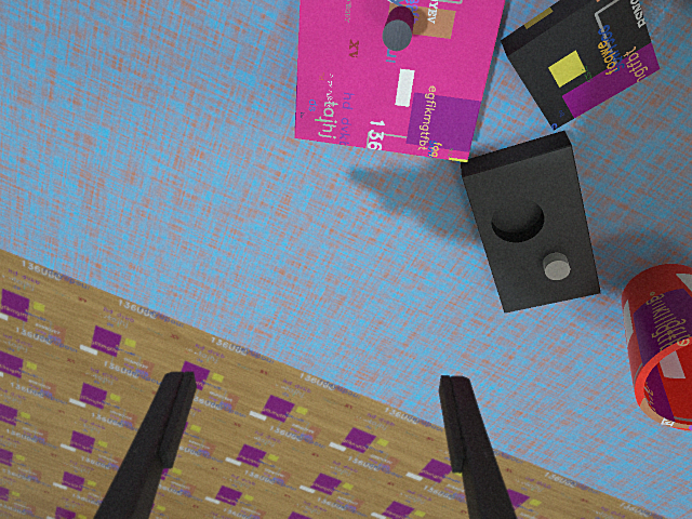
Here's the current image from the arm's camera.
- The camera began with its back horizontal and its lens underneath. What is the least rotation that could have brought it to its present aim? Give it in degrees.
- 35 degrees
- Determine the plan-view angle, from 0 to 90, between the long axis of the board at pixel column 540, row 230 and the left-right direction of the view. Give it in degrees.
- 68 degrees
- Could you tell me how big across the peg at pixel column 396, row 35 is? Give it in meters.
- 0.01 m
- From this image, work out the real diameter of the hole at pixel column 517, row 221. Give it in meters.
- 0.02 m
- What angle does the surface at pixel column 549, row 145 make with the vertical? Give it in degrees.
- 1 degree
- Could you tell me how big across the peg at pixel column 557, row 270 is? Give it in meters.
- 0.01 m
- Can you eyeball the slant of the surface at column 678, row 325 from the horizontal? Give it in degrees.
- 82 degrees
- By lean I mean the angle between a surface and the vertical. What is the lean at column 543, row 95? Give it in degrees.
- 61 degrees
